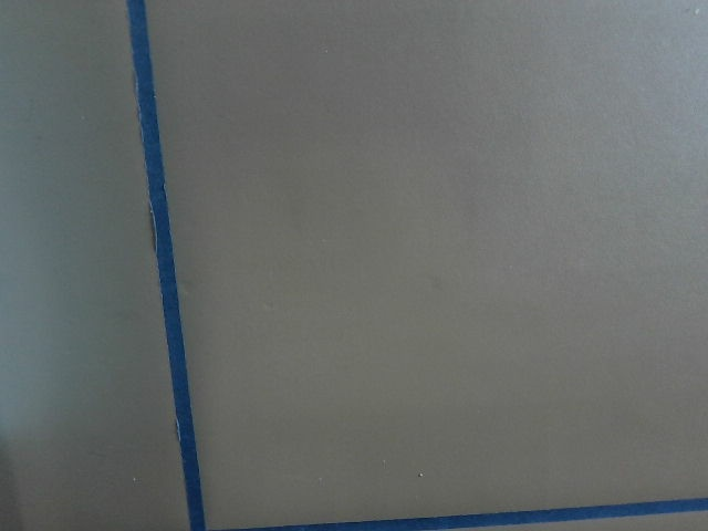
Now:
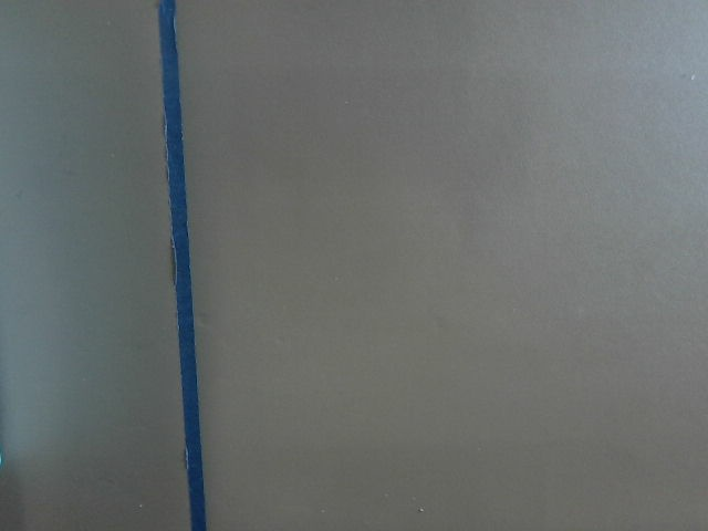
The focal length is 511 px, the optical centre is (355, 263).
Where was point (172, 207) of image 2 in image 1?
[148, 170]
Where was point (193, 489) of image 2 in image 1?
[186, 461]
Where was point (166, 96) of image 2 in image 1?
[135, 52]
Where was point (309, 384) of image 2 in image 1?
[300, 350]
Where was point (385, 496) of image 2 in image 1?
[383, 462]
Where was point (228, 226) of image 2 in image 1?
[208, 188]
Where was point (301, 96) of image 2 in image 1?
[278, 46]
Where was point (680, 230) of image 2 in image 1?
[685, 177]
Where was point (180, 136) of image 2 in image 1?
[153, 94]
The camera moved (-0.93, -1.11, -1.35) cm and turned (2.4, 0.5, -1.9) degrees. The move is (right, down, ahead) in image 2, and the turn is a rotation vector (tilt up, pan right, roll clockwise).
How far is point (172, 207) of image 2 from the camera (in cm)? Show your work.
In image 1: (148, 170)
Lens distortion: small
Without the rotation = (148, 170) rotated by (-2.4, -0.5, 1.9) degrees = (147, 185)
Disparity in x = 147 - 172 = -25 px
Pixels from centre = 147 - 355 = -208 px
Depth = (focal length · move right - pixels from centre · move ahead) / disparity = (511 · (-0.93) - (-208) · (-1.35)) / (-25) = (-475.23 - 280.8) / (-25) = -756.03 / (-25) = 30.2 cm
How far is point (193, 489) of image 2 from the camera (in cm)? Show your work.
In image 1: (186, 461)
Lens distortion: small
Without the rotation = (186, 461) rotated by (-2.4, -0.5, 1.9) degrees = (171, 481)
Disparity in x = 171 - 193 = -22 px
Pixels from centre = 171 - 355 = -184 px
Depth = (focal length · move right - pixels from centre · move ahead) / disparity = (511 · (-0.93) - (-184) · (-1.35)) / (-22) = (-475.23 - 248.4) / (-22) = -723.63 / (-22) = 32.9 cm
